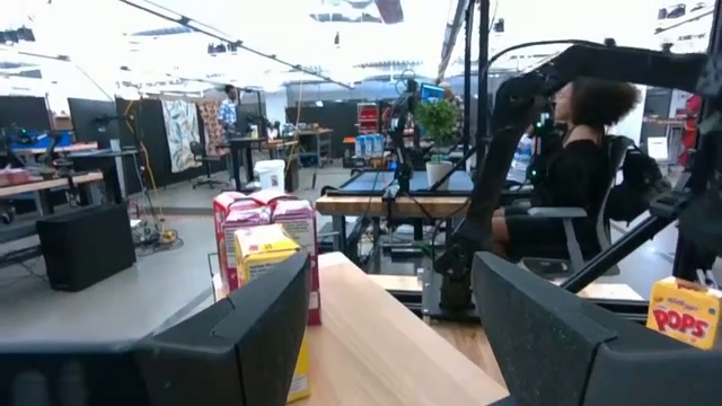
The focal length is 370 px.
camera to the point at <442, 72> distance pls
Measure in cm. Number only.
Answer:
486.1
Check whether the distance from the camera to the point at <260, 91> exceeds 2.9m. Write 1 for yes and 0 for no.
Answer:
1
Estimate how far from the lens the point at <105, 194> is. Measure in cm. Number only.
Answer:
349.5
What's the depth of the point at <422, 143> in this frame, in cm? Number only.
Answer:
210.2
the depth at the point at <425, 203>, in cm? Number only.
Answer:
167.4
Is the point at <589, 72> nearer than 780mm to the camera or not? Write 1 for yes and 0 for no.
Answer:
1
